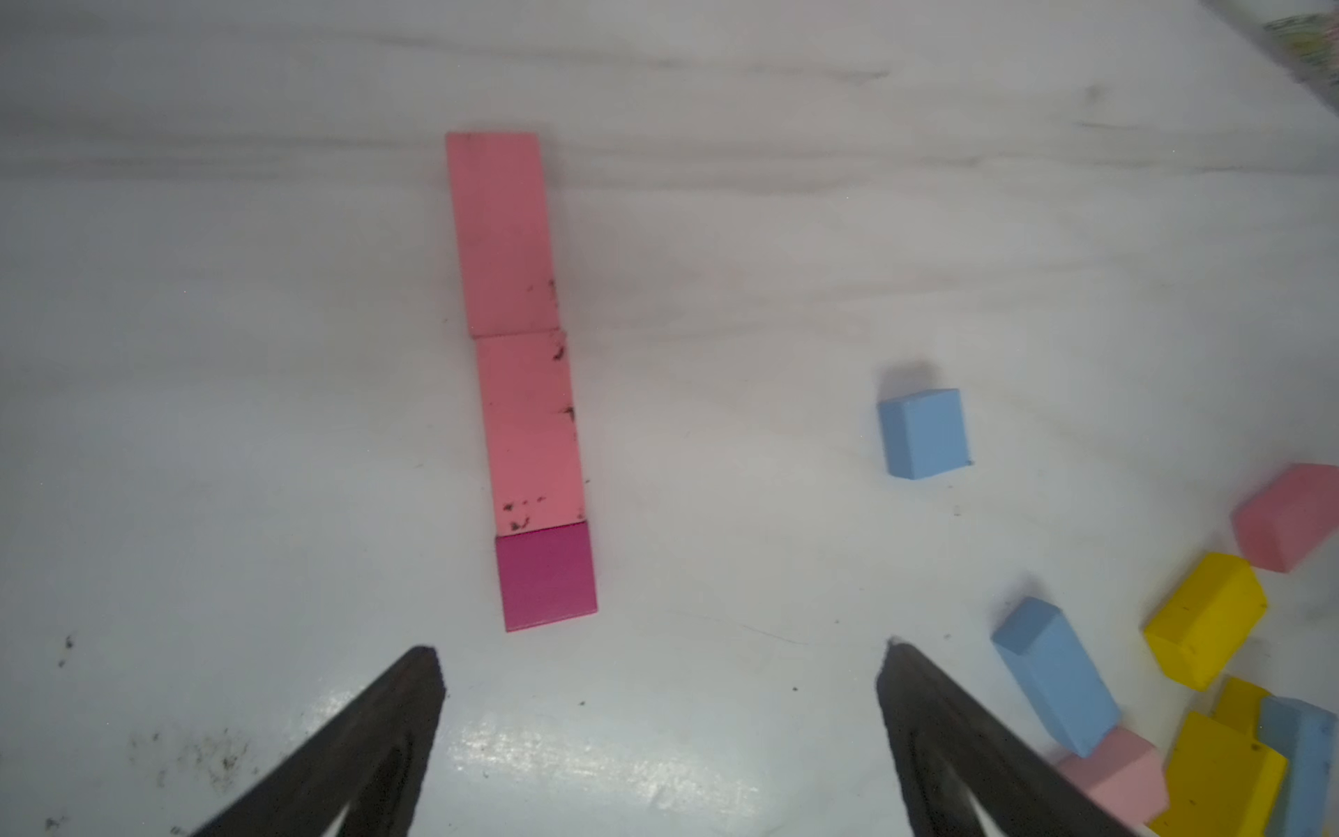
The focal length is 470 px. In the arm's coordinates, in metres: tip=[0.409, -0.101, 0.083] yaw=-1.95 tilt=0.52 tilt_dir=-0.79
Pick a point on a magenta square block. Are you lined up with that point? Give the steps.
Magenta square block: at (547, 576)
Where the gripper would land: (615, 555)
Error right in the image ≈ -0.025 m
Error up in the image ≈ 0.000 m
Image right, in the arm's axes = (cos(yaw), sin(yaw)) = (cos(-1.95), sin(-1.95)) = (-0.370, -0.929)
Image up, in the arm's axes = (-sin(yaw), cos(yaw)) = (0.929, -0.370)
Move = error right × image right + error up × image up = -0.025 × (-0.370, -0.929) + 0.000 × (0.929, -0.370) = (0.009, 0.023) m
New position = tip + move = (0.409, -0.101) + (0.009, 0.023) = (0.418, -0.078) m
Length of the move = √(0.009² + 0.023²) = 0.025 m
Lined up (within 0.02 m)? 0.025 ≥ 0.02, so no
